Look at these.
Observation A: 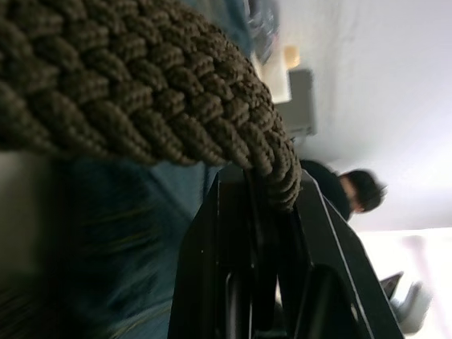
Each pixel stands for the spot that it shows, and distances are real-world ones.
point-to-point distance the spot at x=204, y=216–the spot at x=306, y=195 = 2 cm
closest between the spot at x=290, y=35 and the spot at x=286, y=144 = the spot at x=286, y=144
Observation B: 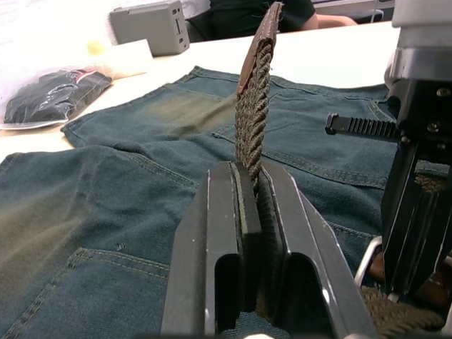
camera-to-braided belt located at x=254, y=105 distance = 8 cm
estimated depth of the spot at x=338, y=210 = 20 cm
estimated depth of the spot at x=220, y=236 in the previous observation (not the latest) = 6 cm
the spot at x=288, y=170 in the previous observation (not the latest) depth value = 6 cm
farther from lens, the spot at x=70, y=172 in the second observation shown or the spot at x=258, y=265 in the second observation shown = the spot at x=70, y=172 in the second observation shown
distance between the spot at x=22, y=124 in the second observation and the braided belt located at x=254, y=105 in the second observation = 53 cm
